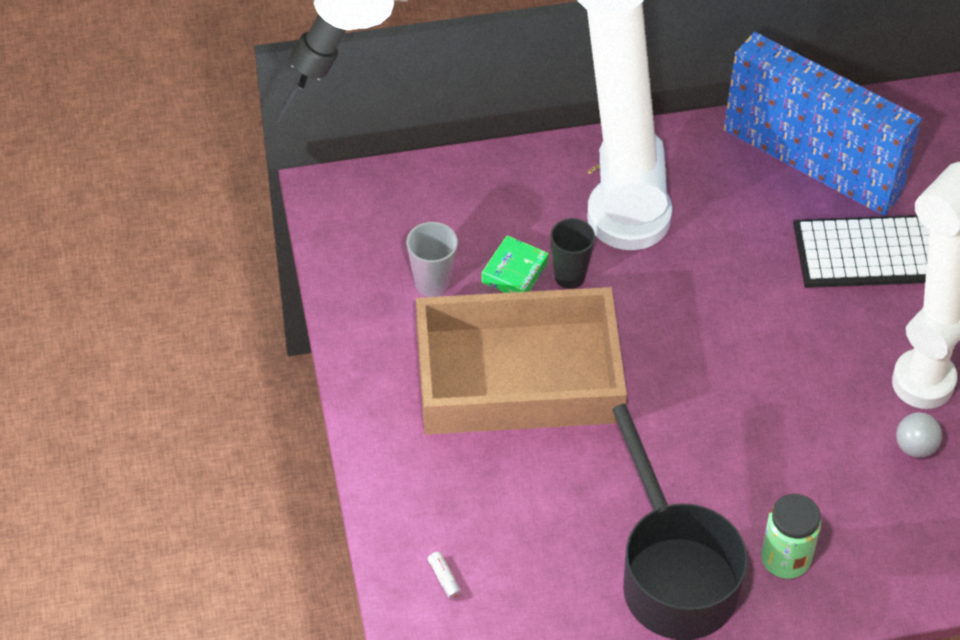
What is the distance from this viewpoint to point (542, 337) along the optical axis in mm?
3376

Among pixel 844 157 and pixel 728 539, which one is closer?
pixel 728 539

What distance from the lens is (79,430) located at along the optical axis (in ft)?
13.445

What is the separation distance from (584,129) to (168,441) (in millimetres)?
1037

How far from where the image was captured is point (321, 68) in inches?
126.67

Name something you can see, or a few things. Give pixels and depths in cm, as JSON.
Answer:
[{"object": "keyboard", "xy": [862, 251], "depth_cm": 346.4}]

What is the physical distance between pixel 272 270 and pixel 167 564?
26.92 inches

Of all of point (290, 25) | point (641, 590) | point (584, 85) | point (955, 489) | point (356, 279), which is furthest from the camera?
point (290, 25)

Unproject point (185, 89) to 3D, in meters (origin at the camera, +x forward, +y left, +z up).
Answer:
(4.604, 0.621, 0.486)

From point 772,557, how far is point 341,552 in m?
1.081

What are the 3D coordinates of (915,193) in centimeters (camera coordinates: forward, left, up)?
(355.7, -71.0, 20.6)

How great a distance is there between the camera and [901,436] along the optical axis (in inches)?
126.96

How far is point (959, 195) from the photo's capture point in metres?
2.975

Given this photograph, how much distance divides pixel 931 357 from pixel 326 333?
0.918 metres

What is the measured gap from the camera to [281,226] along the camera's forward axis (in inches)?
152.80

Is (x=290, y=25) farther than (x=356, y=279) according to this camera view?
Yes

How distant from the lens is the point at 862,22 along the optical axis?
12.295 ft

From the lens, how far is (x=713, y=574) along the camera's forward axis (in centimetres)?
313.2
